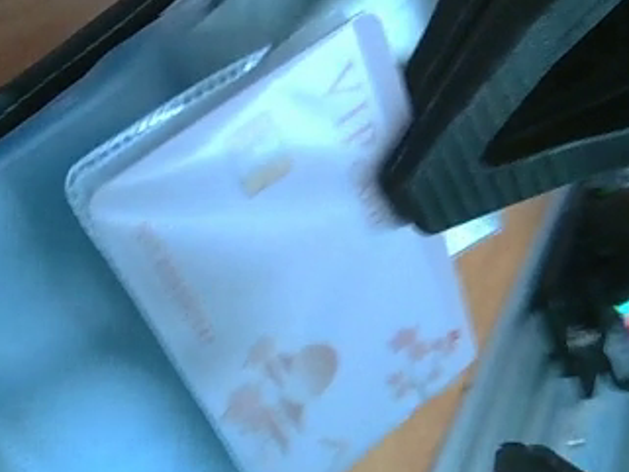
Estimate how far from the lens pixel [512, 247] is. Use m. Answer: Approximately 0.379 m.
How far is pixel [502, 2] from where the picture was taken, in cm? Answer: Depth: 12.6 cm.
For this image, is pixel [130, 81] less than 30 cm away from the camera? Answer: Yes.
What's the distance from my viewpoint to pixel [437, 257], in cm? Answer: Estimated at 14.7 cm.
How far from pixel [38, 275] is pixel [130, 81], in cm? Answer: Looks like 3.3 cm.
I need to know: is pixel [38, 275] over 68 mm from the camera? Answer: Yes.
